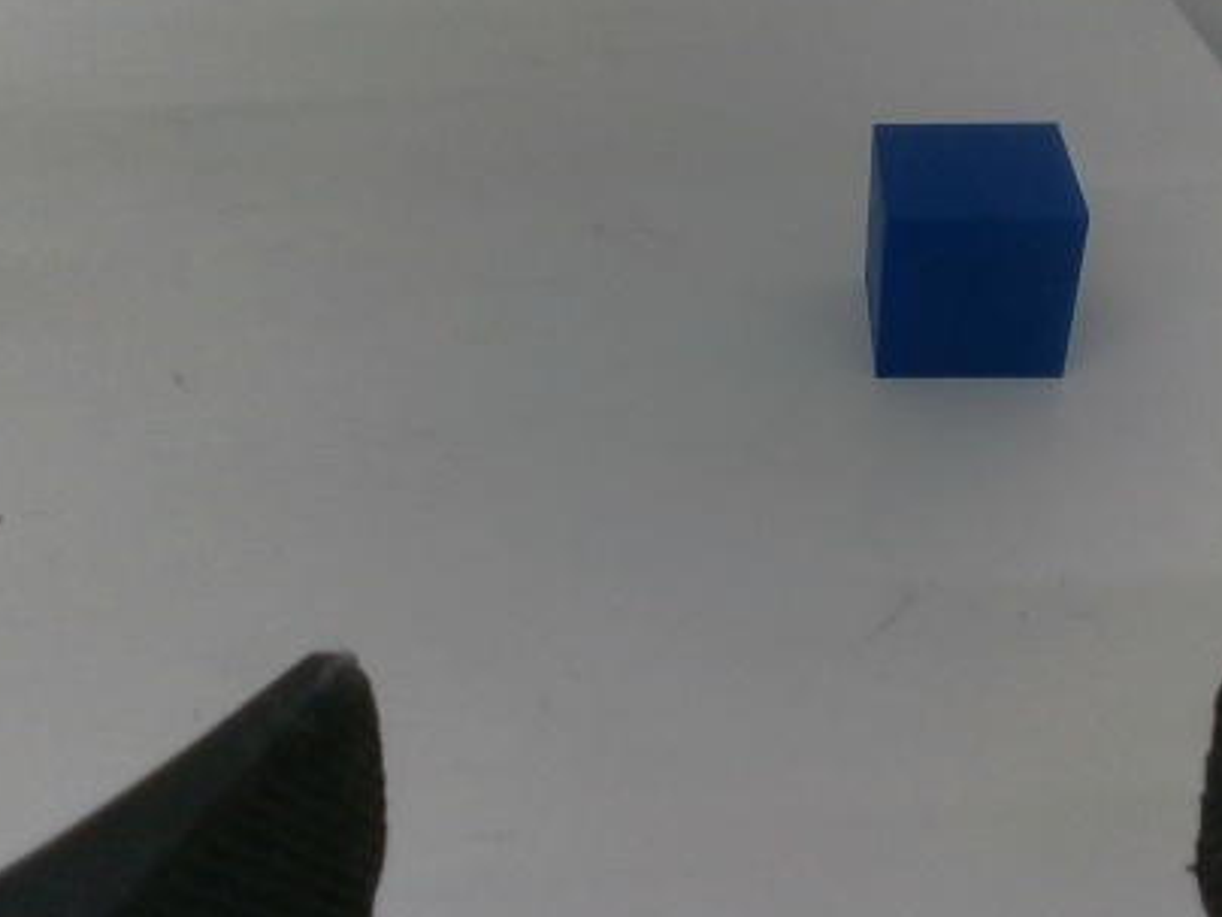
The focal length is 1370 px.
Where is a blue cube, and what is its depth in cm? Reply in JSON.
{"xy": [978, 213], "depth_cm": 34.2}
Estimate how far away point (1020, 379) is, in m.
0.371
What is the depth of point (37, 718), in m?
0.285
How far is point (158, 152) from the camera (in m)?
0.475
